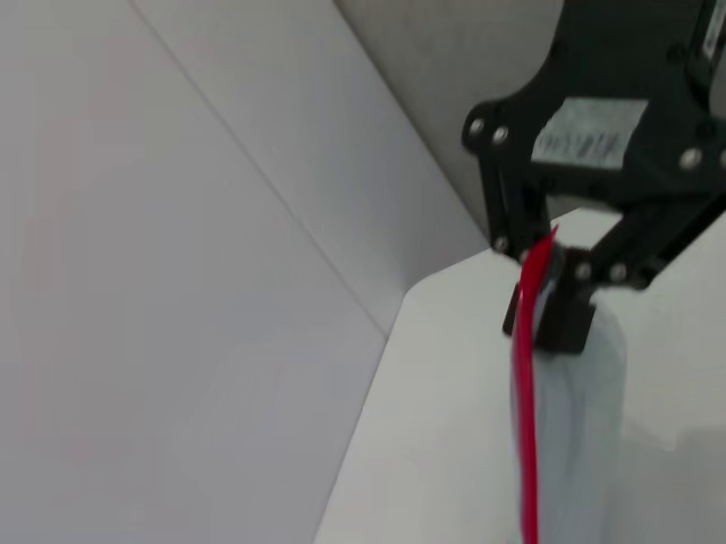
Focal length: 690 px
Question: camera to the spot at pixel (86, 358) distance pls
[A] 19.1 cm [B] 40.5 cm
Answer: [B]

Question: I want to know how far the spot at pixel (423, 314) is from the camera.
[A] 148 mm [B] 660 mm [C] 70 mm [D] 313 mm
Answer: [B]

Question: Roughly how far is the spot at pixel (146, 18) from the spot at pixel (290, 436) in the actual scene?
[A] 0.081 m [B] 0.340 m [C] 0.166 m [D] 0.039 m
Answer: [B]

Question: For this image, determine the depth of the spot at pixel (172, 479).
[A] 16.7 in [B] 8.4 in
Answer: [A]

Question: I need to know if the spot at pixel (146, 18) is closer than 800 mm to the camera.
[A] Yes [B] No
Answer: [A]

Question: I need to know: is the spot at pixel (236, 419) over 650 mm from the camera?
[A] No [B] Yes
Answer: [A]

